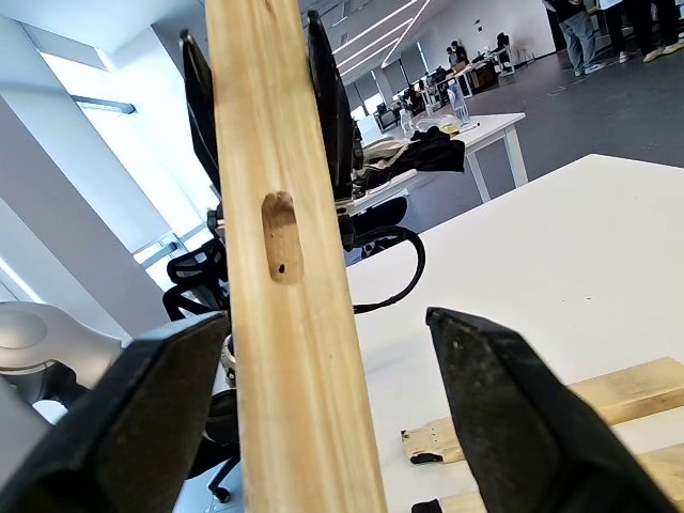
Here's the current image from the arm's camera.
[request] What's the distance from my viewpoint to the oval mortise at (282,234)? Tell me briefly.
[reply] About 11.0 cm from the camera.
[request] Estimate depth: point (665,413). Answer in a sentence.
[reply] That's 24.3 cm.
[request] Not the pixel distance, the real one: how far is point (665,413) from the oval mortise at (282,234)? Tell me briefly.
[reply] roughly 32.2 cm
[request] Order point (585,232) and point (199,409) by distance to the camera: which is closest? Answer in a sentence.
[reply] Point (199,409) is nearer the lens.
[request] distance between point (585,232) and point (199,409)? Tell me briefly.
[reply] roughly 57.9 cm
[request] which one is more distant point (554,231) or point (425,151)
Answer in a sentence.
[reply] Point (425,151) is more distant.
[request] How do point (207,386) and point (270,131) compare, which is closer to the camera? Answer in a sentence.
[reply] Point (207,386) sits closer.
